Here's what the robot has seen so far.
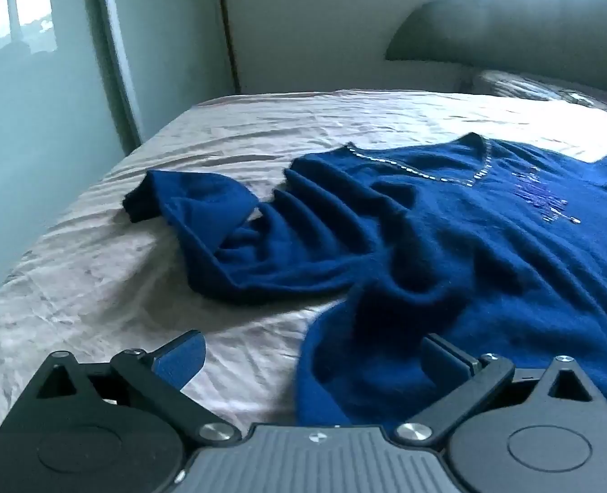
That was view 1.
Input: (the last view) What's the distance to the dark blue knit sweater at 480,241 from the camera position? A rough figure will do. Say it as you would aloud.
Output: Twenty-three centimetres
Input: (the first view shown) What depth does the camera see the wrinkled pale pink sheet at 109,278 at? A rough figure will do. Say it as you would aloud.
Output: Twenty-eight centimetres
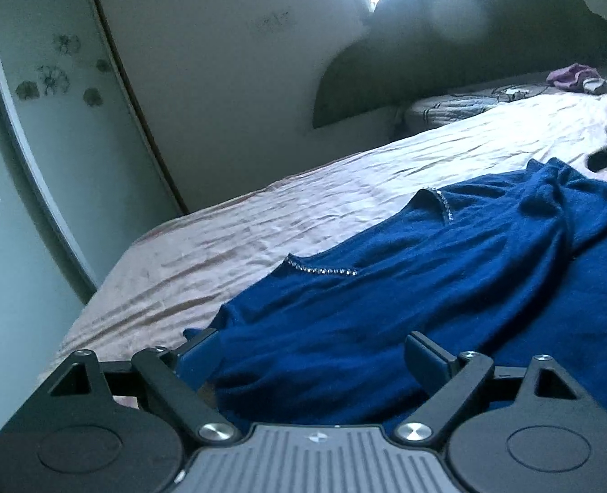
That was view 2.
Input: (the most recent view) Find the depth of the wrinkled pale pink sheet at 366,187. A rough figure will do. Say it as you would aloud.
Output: Fifty-one centimetres
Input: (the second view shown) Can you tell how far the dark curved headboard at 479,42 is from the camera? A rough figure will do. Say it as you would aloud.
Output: One hundred twenty centimetres
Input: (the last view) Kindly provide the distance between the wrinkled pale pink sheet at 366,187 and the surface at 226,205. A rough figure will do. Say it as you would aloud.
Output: Thirty-three centimetres
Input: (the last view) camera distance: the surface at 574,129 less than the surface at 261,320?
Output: No
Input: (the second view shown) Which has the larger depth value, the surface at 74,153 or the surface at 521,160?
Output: The surface at 74,153
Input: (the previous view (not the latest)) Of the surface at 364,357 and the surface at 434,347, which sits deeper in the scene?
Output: The surface at 364,357
